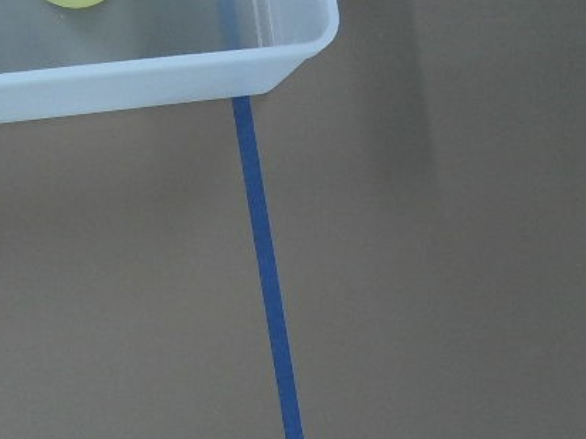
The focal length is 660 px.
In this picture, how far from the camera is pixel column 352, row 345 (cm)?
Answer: 36.9 cm.
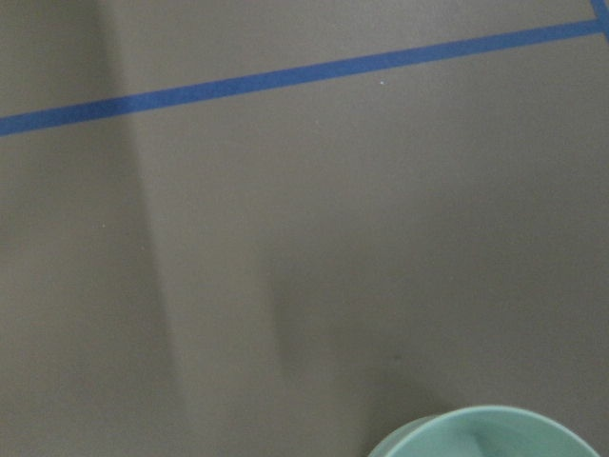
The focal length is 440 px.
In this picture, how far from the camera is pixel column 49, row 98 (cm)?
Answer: 22.0 cm.
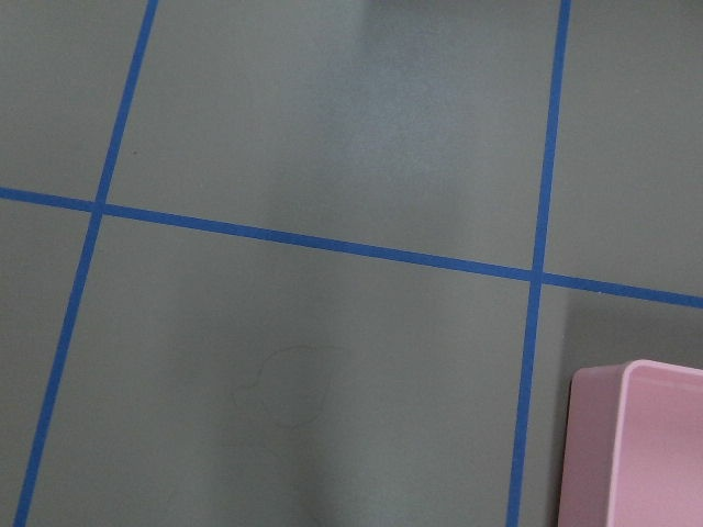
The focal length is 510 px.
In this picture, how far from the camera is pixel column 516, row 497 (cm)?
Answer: 42.2 cm.
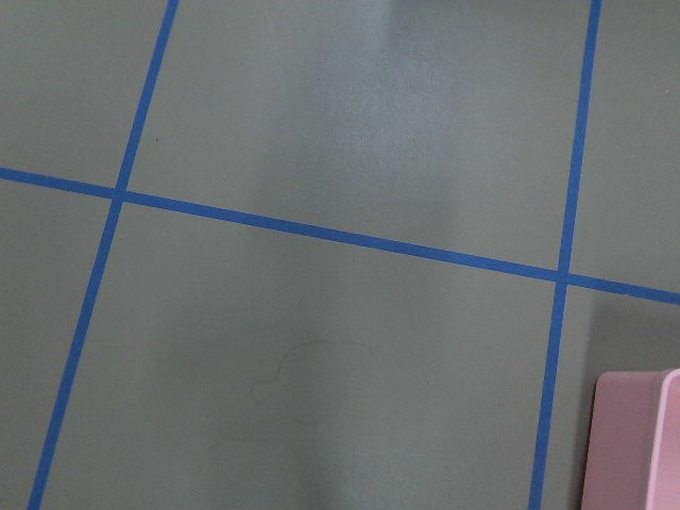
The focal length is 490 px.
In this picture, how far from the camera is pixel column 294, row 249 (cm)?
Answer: 43.4 cm.
